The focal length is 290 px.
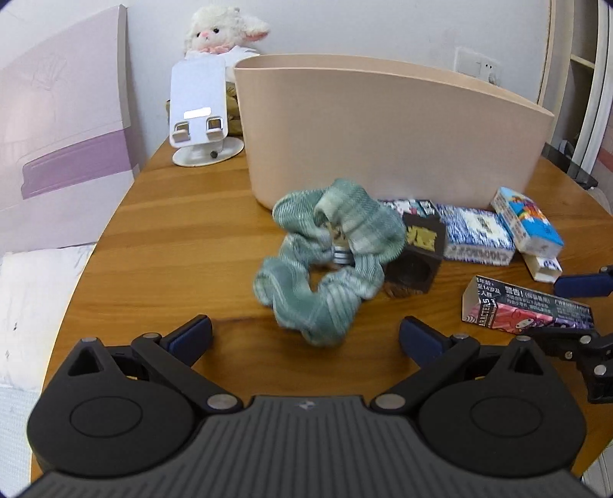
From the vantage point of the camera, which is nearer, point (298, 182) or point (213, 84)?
point (298, 182)

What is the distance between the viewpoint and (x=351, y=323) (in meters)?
0.157

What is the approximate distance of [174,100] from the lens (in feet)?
0.903

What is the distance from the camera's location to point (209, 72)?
0.279 metres

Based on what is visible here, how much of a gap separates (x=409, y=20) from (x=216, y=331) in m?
0.742

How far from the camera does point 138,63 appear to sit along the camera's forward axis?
45.9 cm

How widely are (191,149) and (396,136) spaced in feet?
0.894

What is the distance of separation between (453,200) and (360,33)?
1.743 feet

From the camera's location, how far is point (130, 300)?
168 millimetres

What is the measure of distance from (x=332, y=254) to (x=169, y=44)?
2.034 ft

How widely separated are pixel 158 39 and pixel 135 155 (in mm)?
277

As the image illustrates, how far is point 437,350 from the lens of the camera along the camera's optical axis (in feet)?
0.328

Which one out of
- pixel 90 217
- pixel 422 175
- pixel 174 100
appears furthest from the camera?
pixel 90 217

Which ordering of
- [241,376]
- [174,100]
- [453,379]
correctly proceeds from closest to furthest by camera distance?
[453,379]
[241,376]
[174,100]

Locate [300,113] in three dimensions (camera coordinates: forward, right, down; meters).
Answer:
(0.170, -0.004, -0.087)

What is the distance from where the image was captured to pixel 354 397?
6.2 centimetres

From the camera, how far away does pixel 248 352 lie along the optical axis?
146mm

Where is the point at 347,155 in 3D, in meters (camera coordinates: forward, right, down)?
(0.193, 0.029, -0.066)

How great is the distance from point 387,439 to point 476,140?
0.698ft

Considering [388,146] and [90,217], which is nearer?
[388,146]

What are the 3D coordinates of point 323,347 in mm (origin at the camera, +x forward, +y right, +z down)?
(150, 9, 54)

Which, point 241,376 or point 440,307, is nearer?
point 241,376

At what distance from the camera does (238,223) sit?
0.761 ft
